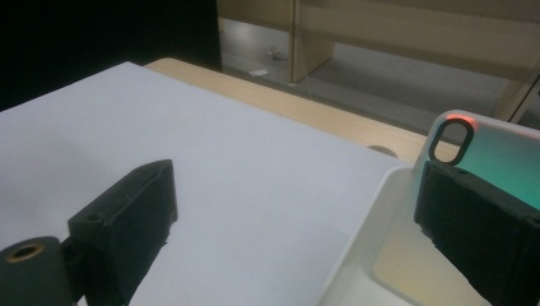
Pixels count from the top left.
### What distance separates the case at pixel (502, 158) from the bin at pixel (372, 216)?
It comes to 8.3 cm.

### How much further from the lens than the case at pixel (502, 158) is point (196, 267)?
Roughly 8.4 cm farther from the camera.

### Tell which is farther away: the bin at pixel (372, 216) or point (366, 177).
Point (366, 177) is more distant.

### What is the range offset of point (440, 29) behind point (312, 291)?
105.2 cm farther.

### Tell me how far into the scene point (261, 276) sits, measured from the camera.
24.0 cm or so.

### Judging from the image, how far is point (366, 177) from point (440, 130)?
~15.3 cm

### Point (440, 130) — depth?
I'd estimate 17.7 cm.

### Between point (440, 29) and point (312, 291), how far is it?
Close to 147.3 cm.

